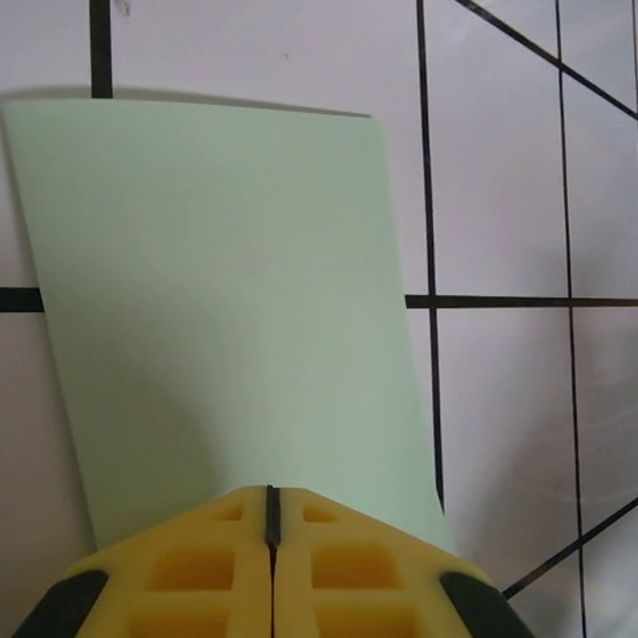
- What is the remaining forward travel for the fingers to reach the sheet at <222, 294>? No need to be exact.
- approx. 3 cm
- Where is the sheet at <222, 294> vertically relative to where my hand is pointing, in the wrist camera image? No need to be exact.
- up by 3 cm
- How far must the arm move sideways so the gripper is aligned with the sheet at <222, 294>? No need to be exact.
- left by 1 cm
